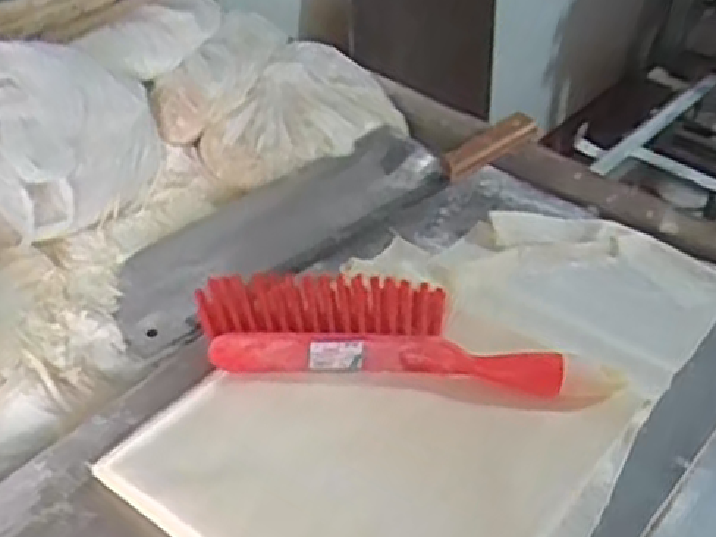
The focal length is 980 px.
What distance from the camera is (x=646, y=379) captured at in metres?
0.82

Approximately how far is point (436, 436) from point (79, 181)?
373 mm

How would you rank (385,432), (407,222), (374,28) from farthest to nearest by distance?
(374,28) > (407,222) > (385,432)

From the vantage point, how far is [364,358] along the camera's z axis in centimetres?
71.9

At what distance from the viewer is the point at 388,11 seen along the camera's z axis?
4.743 feet

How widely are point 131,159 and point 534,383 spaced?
422 millimetres

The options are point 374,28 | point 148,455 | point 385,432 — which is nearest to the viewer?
point 148,455

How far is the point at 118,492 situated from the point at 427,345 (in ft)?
0.78

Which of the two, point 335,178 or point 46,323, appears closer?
point 46,323

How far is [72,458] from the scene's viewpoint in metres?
0.67

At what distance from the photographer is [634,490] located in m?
0.76

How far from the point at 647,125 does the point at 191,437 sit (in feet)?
6.75

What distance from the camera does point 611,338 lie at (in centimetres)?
83.6

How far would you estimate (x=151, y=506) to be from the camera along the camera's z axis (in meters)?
0.63

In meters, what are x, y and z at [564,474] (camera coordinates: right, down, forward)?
(0.147, 0.147, 0.697)

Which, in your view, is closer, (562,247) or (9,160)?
(9,160)

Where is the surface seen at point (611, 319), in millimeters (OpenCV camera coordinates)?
(221, 44, 852)

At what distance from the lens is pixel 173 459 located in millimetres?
636

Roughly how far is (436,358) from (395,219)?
0.23 m

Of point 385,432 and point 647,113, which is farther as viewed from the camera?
point 647,113

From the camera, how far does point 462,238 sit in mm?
927

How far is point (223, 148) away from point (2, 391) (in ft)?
1.08

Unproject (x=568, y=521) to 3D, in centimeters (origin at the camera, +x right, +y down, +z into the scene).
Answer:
(14.5, 17.5, 67.3)
